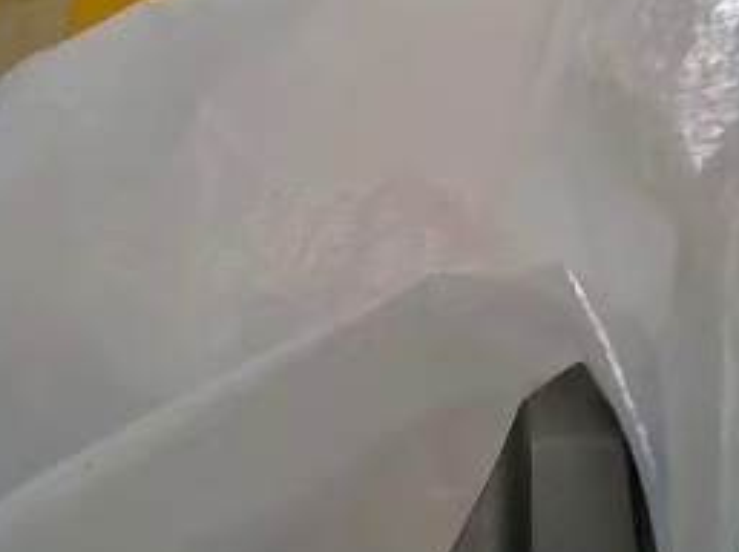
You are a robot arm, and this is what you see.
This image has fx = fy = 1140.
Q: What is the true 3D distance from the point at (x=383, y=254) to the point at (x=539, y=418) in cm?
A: 5.1 centimetres
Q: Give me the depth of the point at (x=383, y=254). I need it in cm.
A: 12.1 centimetres
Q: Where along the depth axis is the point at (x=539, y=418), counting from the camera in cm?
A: 7.2 centimetres
